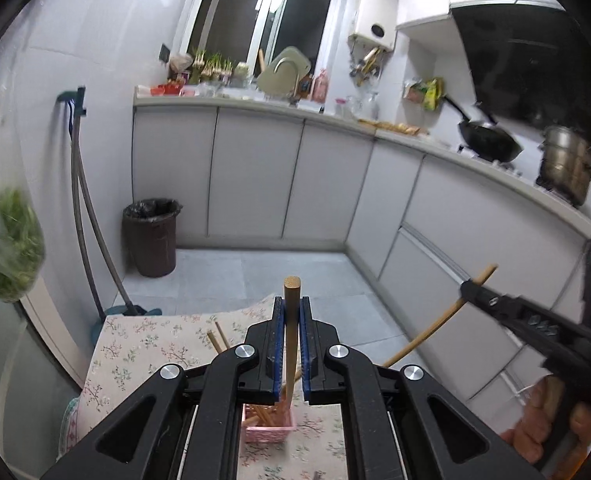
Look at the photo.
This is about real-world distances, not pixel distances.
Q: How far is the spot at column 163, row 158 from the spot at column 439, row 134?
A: roughly 165.6 centimeters
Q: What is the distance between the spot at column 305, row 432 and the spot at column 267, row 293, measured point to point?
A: roughly 74.5 centimeters
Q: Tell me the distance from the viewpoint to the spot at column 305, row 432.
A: roughly 32.8 centimeters
